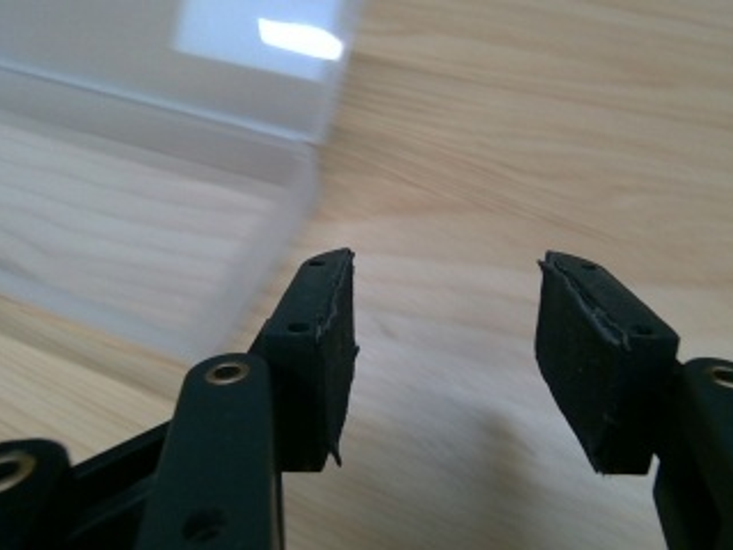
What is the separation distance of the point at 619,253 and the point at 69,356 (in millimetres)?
161

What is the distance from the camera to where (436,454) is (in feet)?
0.39

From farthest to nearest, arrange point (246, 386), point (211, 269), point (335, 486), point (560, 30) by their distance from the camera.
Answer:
point (560, 30), point (211, 269), point (335, 486), point (246, 386)

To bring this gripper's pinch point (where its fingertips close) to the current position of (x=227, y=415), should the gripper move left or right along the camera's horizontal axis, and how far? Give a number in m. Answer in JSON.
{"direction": "left", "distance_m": 0.035}

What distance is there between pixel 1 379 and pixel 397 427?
0.10 m

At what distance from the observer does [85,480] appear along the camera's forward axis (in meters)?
0.06

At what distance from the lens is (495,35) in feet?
0.72

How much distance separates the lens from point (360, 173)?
175mm

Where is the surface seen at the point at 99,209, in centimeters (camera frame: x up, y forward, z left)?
(2.2, 17.2, 8.8)

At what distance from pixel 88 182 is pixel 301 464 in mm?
146

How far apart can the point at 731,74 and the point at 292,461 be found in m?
0.23

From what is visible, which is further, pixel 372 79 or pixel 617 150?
pixel 372 79

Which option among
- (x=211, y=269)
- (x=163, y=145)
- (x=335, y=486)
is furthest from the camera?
(x=163, y=145)

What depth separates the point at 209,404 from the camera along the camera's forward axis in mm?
65

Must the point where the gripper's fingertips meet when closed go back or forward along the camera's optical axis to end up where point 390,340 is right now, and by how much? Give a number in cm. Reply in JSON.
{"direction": "forward", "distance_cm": 2.5}

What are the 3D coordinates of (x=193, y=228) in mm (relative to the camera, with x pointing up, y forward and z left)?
(15, 164, 55)

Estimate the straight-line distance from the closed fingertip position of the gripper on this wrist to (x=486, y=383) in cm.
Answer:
3.0

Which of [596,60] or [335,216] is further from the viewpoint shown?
[596,60]

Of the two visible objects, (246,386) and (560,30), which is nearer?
(246,386)

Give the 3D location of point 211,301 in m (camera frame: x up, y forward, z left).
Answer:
(-0.008, 0.148, 0.044)

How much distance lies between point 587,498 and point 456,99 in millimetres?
149

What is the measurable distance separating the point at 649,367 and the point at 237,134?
16.5 centimetres

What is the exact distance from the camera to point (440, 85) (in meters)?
0.20

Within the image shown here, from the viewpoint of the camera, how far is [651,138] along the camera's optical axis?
176 mm

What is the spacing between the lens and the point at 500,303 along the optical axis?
5.54 inches

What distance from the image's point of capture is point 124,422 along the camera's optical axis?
0.423 feet

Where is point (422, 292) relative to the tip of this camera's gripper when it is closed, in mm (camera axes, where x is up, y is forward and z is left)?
(1, 33, 2)
